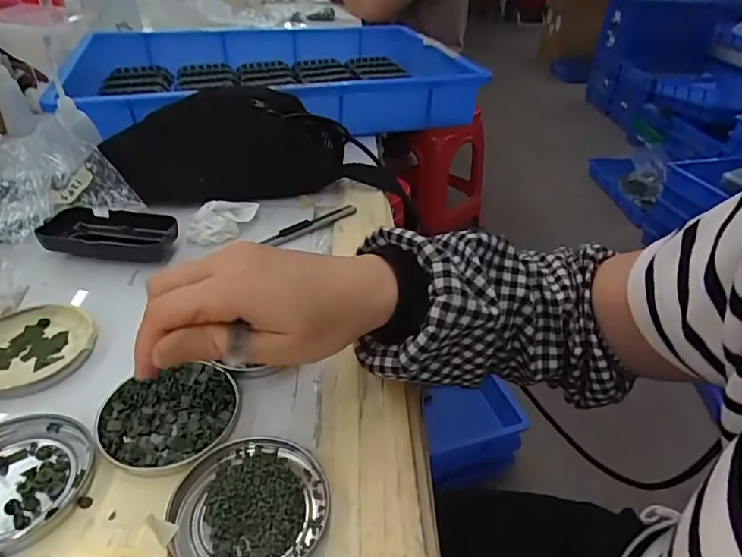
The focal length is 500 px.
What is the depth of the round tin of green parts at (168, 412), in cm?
29.9
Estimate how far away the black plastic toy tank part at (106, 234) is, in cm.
43.8
